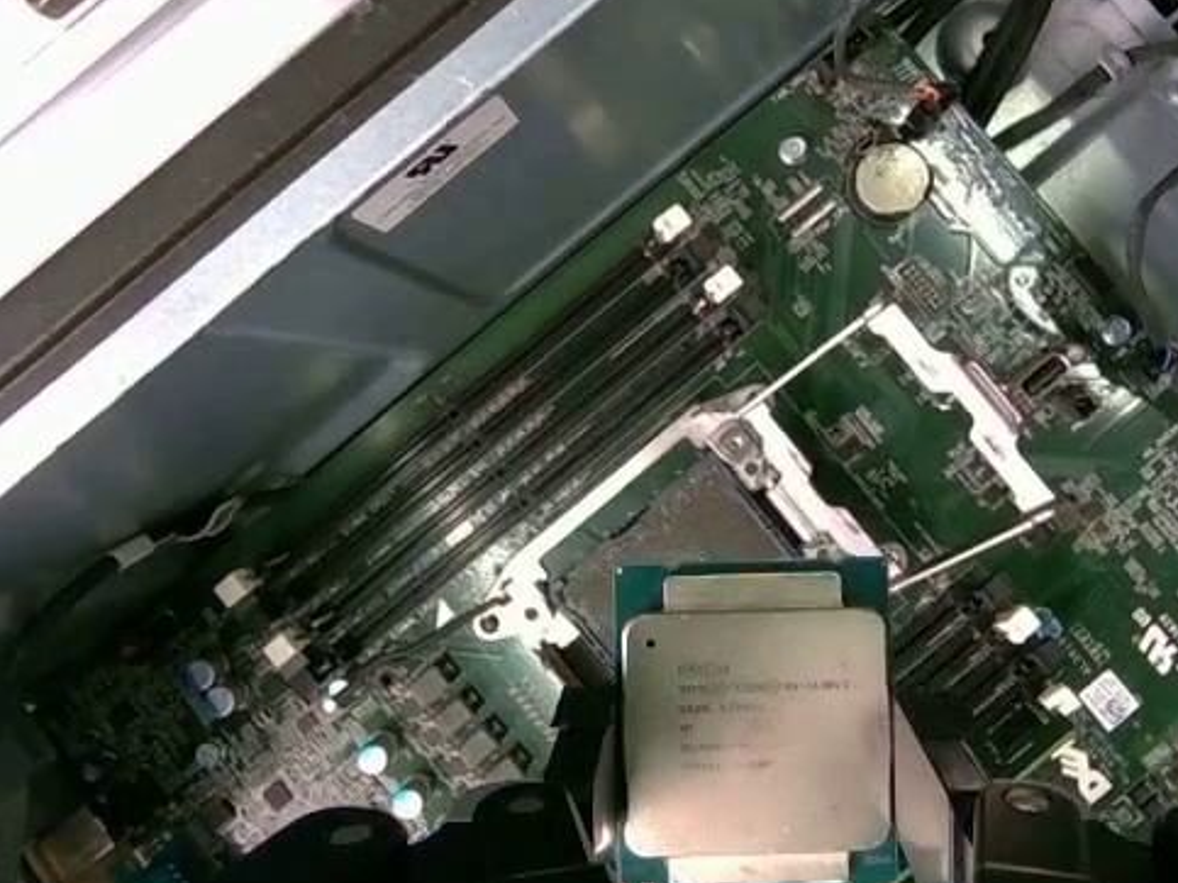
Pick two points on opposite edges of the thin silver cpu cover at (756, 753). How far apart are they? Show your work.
Real size: about 3.7 cm
Endpoints: (752, 613), (759, 854)
Size in pixels = sqrt((759 - 752)^2 + (854 - 613)^2) = 241 px
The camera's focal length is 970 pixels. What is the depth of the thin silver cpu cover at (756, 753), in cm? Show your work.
Distance from the camera = focal length * real size / size in pixels = 970 * 3.7 / 241 = 14.9 cm
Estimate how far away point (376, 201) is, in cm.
15.2
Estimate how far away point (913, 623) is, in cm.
25.8
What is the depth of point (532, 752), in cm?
26.1
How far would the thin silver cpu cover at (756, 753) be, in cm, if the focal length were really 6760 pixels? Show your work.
Distance from the camera = focal length * real size / size in pixels = 6760 * 3.7 / 241 = 103.8 cm
